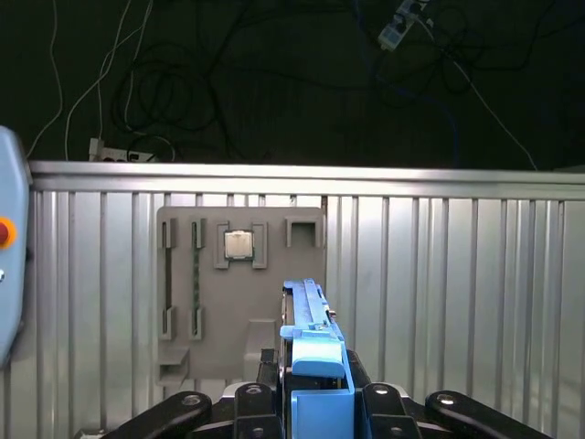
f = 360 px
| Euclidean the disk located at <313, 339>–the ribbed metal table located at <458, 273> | 0.400 m |
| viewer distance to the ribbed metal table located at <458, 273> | 0.475 m |
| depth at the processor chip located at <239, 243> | 0.439 m |
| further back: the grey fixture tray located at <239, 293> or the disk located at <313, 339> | the grey fixture tray |
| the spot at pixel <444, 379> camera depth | 0.477 m |
